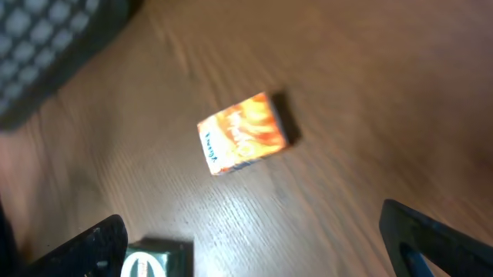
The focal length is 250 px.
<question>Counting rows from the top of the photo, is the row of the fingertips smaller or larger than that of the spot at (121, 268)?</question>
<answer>smaller</answer>
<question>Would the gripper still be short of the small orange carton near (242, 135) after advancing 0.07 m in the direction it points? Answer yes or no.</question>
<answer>yes</answer>
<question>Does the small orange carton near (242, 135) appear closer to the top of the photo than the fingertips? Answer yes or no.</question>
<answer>yes</answer>
